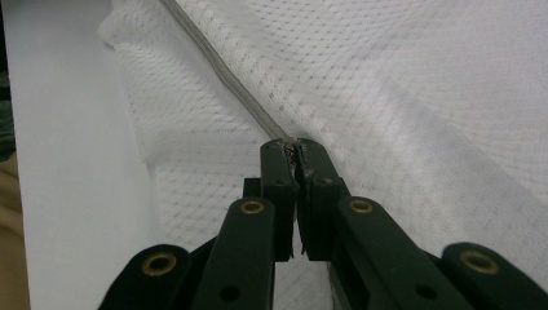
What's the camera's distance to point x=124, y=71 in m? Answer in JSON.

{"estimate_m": 0.200}

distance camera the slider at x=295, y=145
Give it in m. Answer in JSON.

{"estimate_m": 0.101}

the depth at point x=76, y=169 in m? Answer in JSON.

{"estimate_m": 0.178}

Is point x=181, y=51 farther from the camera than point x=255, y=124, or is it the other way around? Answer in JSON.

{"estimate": "point x=181, y=51"}

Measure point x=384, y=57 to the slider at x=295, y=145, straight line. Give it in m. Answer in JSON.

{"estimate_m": 0.095}

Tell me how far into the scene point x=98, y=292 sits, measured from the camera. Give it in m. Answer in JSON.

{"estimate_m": 0.143}

